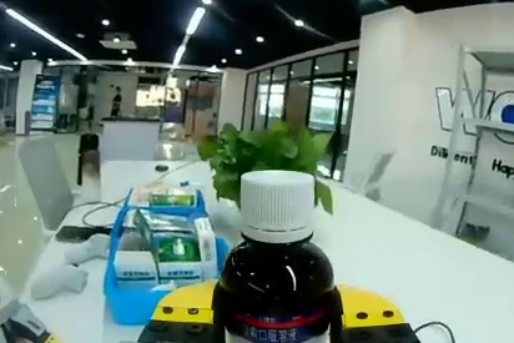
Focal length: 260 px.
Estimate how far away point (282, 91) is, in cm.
578.9
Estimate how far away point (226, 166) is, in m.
0.611
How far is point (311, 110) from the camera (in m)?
4.889
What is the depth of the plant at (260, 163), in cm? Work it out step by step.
Actual size ≈ 28.5 cm
Endpoints: (202, 158), (316, 168)
Apparent size = √((316 − 202)² + (168 − 158)²) = 114 px
Depth = focal length × actual size ÷ apparent size = 260 × 28.5 ÷ 114 = 65.0 cm
